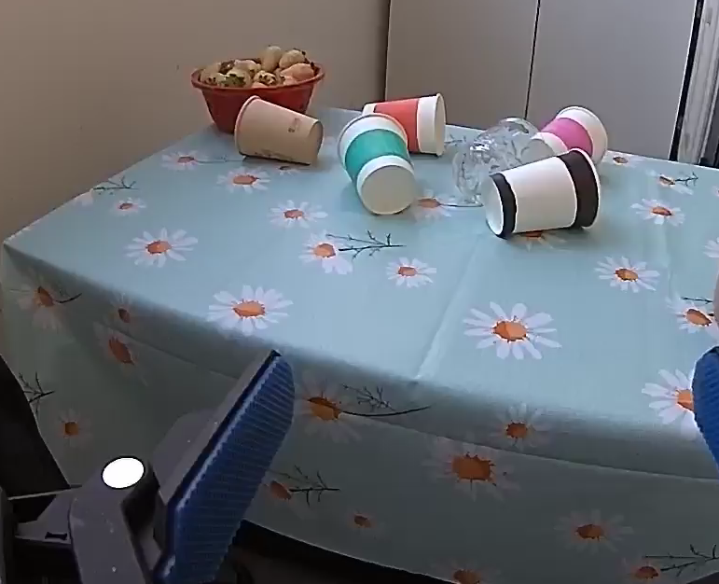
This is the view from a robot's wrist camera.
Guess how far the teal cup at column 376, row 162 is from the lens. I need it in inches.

The depth is 20.1 in.

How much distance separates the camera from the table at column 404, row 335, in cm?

Close to 38.7 cm.

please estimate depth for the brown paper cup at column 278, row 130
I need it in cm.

Roughly 61.9 cm.

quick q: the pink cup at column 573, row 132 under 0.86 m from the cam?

yes

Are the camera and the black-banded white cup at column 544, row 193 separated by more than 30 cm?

yes

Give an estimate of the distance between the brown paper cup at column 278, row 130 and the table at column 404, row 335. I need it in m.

About 0.334 m apart.

